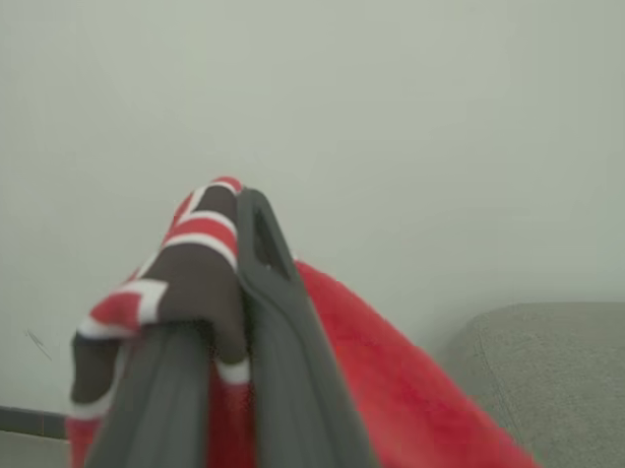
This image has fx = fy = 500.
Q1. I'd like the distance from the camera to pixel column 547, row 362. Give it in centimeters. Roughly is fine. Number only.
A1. 45

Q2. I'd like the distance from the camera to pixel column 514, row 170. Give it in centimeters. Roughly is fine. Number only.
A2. 53

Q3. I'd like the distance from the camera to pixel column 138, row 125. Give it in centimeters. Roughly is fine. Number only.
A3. 52

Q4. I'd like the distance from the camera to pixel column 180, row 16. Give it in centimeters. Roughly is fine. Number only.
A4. 47

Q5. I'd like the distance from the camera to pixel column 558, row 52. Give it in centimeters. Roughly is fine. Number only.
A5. 48

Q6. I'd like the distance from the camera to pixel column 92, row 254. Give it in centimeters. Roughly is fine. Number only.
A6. 59

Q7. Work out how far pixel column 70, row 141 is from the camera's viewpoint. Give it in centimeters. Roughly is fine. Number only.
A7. 53

